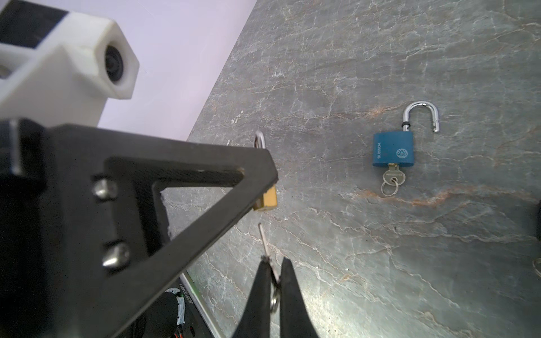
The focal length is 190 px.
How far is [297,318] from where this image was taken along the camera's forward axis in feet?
0.189

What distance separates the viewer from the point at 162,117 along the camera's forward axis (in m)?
0.480

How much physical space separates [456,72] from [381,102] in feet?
0.246

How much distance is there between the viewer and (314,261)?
227 millimetres

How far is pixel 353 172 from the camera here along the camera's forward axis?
0.234m

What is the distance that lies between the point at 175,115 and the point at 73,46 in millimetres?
444

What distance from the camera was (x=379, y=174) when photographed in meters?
0.217

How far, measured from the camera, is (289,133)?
12.24 inches

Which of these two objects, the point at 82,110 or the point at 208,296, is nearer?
the point at 82,110

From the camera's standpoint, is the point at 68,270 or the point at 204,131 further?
the point at 204,131

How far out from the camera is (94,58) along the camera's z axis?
9.1 cm

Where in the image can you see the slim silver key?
(264,238)

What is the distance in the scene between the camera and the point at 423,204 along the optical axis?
0.187 meters

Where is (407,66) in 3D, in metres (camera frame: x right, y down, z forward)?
(0.168, -0.113, 0.238)

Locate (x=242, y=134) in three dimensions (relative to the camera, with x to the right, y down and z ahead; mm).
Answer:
(-62, -53, 377)

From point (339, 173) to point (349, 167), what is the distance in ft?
0.047

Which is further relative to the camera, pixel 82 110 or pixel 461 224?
pixel 461 224

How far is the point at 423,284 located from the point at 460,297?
24 mm
